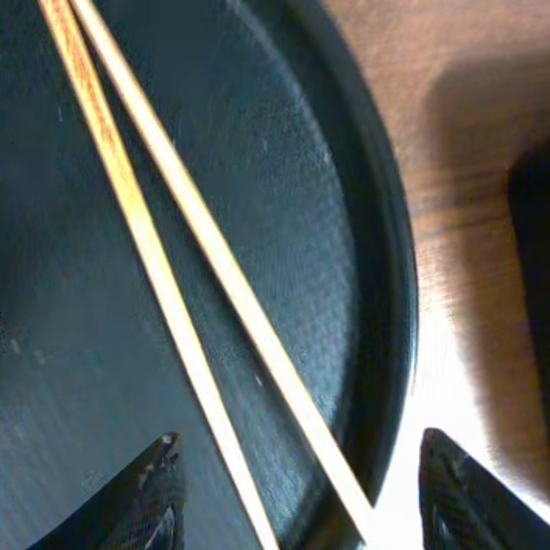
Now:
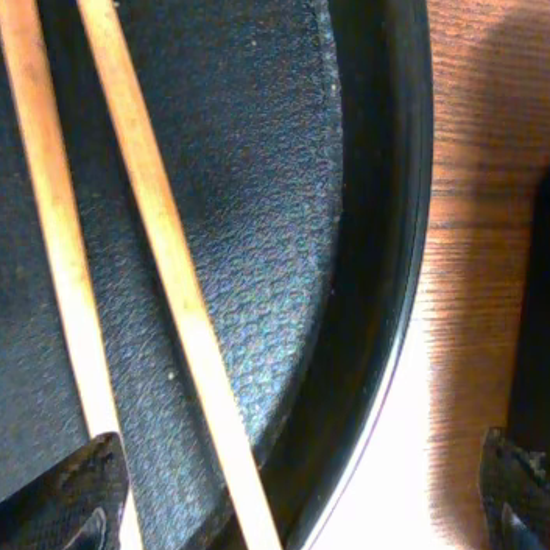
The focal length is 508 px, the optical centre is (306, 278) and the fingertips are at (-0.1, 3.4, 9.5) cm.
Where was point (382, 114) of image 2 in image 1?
[361, 166]
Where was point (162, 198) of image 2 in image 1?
[228, 259]
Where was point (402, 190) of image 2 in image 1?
[390, 215]
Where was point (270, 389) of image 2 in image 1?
[332, 378]
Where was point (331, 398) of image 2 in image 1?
[380, 378]
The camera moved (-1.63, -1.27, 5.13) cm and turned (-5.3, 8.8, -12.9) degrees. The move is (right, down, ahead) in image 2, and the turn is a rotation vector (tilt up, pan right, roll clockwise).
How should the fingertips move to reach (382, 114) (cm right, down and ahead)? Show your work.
In image 1: (361, 166)
Lens distortion: small
Without the rotation = (361, 166) rotated by (5.3, -8.8, 12.9) degrees = (313, 124)
Disparity in x = 313 - 382 = -69 px
Pixels from centre = 313 - 306 = 7 px
Depth = (focal length × move right - pixels from centre × move ahead) / disparity = (508 × (-1.63) - 7 × 5.13) / (-69) = (-828.04 - 35.91) / (-69) = -863.95 / (-69) = 12.5 cm
Right of the camera = (x - centre x) × depth / focal length = (382 - 306) × 12.5 / 508 = 1.9 cm
Down from the camera = (y - centre y) × depth / focal length = (114 - 278) × 12.5 / 508 = -4.0 cm
Offset = (right, down, depth) - fingertips = (1.9, -4.0, 12.5) - (-0.1, 3.4, 9.5) = (2.0, -7.4, 3.0) cm
Is that point where the fingertips would close? no
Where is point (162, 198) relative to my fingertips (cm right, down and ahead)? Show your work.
In image 1: (228, 259)
Lens distortion: small, but the shift is too small to rely on once the turn is undone
Depth by eye ≈ 11.7 cm
Right of the camera = (x - centre x) × depth / focal length = (162 - 306) × 11.7 / 508 = -3.3 cm
Down from the camera = (y - centre y) × depth / focal length = (198 - 278) × 11.7 / 508 = -1.8 cm
Offset = (right, down, depth) - fingertips = (-3.3, -1.8, 11.7) - (-0.1, 3.4, 9.5) = (-3.2, -5.2, 2.2) cm
Is that point where the fingertips would close? no
